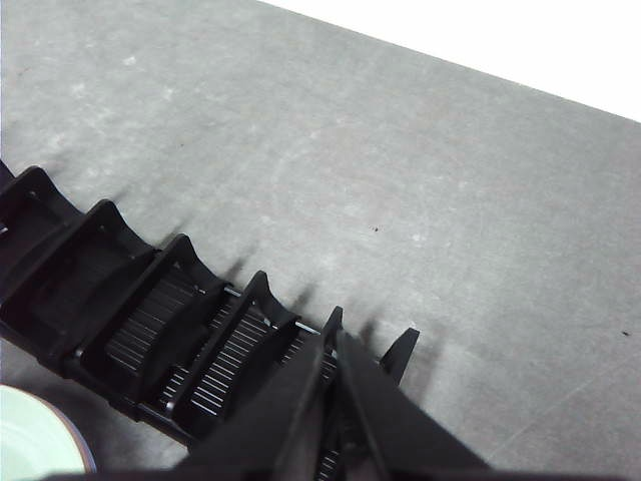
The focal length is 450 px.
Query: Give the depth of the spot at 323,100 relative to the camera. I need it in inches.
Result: 20.8 in.
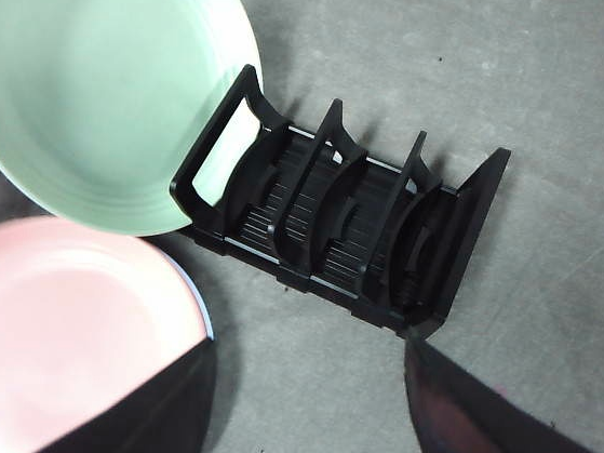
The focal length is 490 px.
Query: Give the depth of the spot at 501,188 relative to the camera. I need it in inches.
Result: 14.8 in.
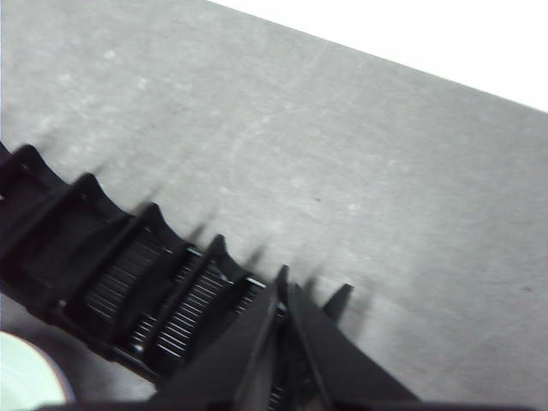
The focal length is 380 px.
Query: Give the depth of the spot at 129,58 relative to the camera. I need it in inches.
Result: 21.7 in.
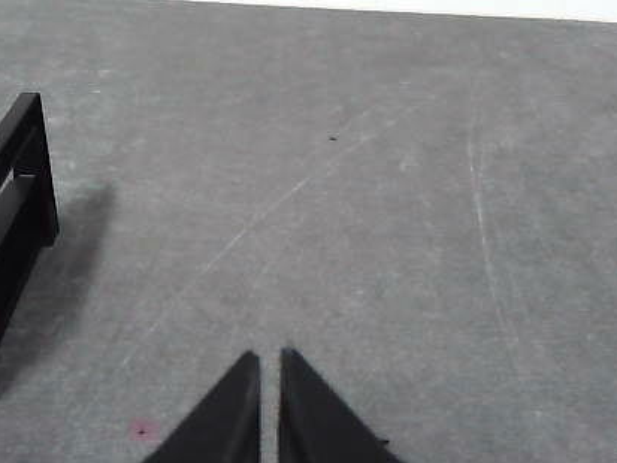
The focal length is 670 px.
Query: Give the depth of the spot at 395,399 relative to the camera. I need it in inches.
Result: 10.8 in.
